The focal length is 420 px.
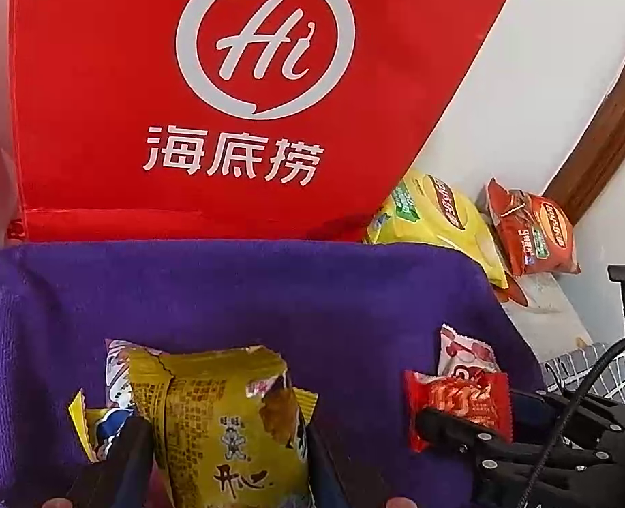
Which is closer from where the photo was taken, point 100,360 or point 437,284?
point 100,360

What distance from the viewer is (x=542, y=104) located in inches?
18.08

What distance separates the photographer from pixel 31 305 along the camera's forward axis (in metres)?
0.167

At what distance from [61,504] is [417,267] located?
0.296 m

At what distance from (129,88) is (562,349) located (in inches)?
18.29

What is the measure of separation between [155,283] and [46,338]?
0.069 meters

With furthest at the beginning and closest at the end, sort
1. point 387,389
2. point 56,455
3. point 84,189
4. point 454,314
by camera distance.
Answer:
point 454,314, point 387,389, point 84,189, point 56,455

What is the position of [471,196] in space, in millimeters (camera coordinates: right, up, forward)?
(211, 80, 525)

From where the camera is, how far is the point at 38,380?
15.2cm

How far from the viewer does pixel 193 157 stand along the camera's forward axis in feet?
0.679

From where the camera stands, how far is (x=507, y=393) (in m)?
0.230

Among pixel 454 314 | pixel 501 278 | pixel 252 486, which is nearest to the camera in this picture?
pixel 252 486

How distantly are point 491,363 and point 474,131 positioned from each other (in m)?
0.279

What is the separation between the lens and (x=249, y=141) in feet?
0.696

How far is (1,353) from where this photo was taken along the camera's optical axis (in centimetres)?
14.1

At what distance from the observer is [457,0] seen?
18.1 cm

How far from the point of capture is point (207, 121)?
0.638 feet

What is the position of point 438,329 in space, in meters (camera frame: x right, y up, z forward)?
(0.097, -0.054, 0.306)

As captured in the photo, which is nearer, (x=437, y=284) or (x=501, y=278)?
(x=437, y=284)

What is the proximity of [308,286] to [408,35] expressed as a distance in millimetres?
168

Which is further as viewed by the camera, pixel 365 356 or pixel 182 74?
pixel 365 356

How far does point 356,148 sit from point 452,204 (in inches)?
7.88

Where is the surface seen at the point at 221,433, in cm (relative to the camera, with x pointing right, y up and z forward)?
(-2.0, -4.1, 8.9)
